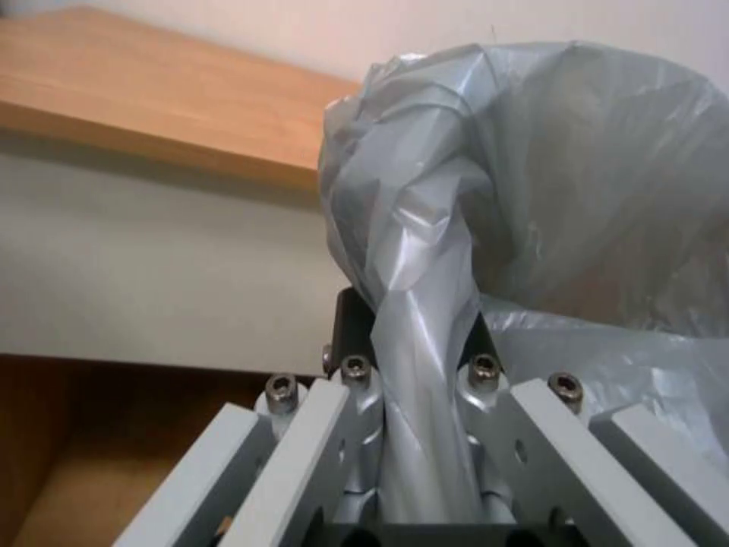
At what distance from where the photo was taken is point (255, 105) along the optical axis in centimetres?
32.5

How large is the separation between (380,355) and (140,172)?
0.721 ft

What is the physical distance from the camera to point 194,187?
0.25 metres

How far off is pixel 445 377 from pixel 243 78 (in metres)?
0.37

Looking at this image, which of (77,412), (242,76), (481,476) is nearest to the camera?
(481,476)

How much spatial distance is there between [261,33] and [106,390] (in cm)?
45.5

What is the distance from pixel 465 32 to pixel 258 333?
1.522 feet

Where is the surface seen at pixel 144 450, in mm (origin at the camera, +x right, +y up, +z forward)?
(-308, -185, 513)

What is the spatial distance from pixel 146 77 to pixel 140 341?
0.545 feet

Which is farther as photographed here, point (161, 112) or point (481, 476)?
point (161, 112)

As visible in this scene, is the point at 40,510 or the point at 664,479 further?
the point at 40,510

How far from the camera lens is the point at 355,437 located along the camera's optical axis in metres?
0.09

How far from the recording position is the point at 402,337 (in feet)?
0.33

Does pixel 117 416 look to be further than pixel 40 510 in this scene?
Yes

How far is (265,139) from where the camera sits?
0.27m

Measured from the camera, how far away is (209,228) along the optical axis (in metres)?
0.27

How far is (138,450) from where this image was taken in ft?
1.68

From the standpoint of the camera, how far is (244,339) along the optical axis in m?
0.32

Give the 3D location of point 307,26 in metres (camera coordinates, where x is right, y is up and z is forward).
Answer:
(-0.081, 0.262, 0.520)

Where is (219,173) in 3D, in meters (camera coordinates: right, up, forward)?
(-0.099, 0.051, 0.250)

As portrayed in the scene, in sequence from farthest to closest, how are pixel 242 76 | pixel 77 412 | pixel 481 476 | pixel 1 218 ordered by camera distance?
pixel 77 412
pixel 242 76
pixel 1 218
pixel 481 476

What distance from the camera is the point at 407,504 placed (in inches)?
3.58

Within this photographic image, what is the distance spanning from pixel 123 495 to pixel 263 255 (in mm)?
372
